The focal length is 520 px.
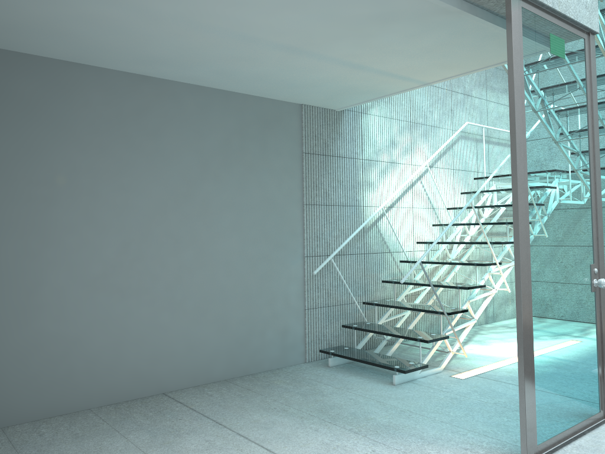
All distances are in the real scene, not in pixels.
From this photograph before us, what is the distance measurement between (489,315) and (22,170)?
4.67m

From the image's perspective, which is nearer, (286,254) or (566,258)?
(566,258)

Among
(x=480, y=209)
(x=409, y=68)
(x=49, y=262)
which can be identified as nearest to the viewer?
(x=49, y=262)

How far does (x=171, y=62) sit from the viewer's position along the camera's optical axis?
3.07 meters

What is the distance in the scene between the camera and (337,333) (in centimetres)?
422

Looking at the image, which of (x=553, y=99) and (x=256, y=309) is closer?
(x=553, y=99)

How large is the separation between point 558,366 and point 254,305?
202 cm

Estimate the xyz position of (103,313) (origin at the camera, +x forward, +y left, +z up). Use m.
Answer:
(3.08, 1.17, -0.62)

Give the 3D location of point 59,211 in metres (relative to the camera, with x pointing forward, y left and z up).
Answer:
(2.95, 1.37, -0.01)

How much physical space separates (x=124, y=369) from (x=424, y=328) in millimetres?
2842

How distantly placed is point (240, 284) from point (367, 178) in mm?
1521

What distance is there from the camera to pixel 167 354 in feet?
10.9

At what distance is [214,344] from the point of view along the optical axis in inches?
139

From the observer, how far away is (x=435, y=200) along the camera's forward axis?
201 inches

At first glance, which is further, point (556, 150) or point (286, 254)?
point (286, 254)

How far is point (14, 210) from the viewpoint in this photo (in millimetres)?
2813

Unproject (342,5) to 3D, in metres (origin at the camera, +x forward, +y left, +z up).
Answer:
(2.34, -0.18, 0.91)

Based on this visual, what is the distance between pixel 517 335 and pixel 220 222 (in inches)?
81.2

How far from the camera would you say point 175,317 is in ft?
11.0

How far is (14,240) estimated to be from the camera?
2.81 meters

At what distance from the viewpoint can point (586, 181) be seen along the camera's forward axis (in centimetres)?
272

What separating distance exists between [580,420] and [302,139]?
2.59 meters

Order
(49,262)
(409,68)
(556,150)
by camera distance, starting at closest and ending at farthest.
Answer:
(556,150) → (49,262) → (409,68)
